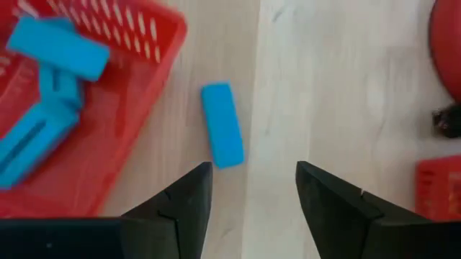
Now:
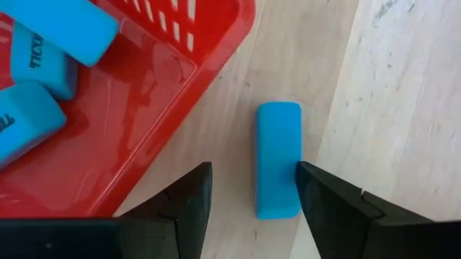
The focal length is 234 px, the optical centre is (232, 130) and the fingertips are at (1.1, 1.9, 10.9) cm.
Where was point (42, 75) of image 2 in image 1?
[62, 94]
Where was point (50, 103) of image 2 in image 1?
[69, 112]
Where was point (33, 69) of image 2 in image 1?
[56, 92]
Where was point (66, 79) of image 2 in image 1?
[78, 94]
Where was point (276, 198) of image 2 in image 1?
[225, 149]
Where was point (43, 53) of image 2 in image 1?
[61, 80]
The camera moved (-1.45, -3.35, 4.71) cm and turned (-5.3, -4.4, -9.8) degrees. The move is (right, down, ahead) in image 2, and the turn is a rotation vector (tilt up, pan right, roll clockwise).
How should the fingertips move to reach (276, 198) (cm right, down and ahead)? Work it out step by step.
In image 1: (225, 149)
Lens distortion: small
With the camera's turn undone = (225, 149) rotated by (5.3, 4.4, 9.8) degrees = (242, 127)
Parallax in y = 127 - 198 = -71 px
Pixels from centre = 127 - 130 = -3 px
Depth = (focal length × move down - pixels from centre × move ahead) / parallax = (234 × (-3.35) - (-3) × 4.71) / (-71) = (-783.9 - (-14.13)) / (-71) = -769.77 / (-71) = 10.8 cm
Right of the camera = (x - centre x) × depth / focal length = (276 - 232) × 10.8 / 234 = 2.0 cm
Down from the camera = (y - centre y) × depth / focal length = (198 - 130) × 10.8 / 234 = 3.1 cm
Offset = (right, down, depth) - fingertips = (2.0, 3.1, 10.8) - (1.1, 1.9, 10.9) = (0.9, 1.2, -0.1) cm
Between the fingers? maybe
